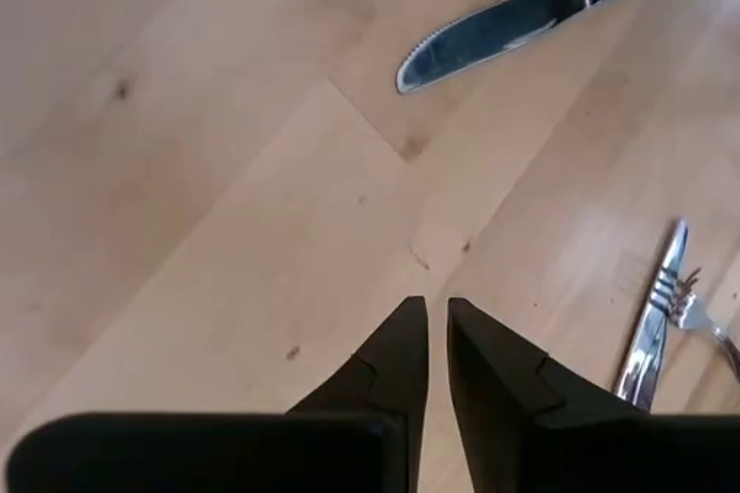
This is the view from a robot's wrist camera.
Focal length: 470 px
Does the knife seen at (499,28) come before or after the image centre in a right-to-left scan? Before.
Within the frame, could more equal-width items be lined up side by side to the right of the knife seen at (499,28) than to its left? No.
